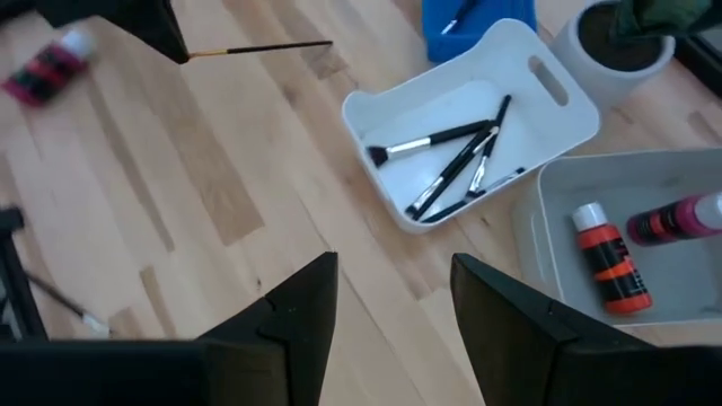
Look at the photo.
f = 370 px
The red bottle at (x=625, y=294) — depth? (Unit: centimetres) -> It's about 31.5 cm away.
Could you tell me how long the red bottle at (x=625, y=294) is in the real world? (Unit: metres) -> I'd say 0.099 m.
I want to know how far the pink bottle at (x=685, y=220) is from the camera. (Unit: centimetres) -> It's 29.2 cm away.
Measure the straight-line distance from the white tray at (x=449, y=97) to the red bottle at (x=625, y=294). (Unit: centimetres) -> The distance is about 25.4 cm.
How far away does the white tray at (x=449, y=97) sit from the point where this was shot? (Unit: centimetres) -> Roughly 40.5 cm from the viewpoint.
